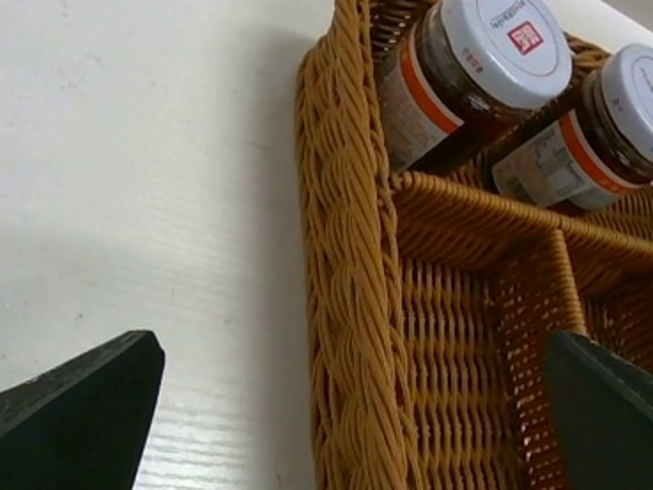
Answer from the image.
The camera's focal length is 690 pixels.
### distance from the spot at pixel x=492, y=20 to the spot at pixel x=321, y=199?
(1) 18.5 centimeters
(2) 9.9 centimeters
(2) 9.9 centimeters

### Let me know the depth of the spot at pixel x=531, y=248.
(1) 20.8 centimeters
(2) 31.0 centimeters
(2) 31.0 centimeters

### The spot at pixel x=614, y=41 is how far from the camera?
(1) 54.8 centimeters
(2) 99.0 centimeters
(1) 54.8 centimeters

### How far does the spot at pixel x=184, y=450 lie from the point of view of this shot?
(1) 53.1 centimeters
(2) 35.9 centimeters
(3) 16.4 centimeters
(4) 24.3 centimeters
(4) 24.3 centimeters

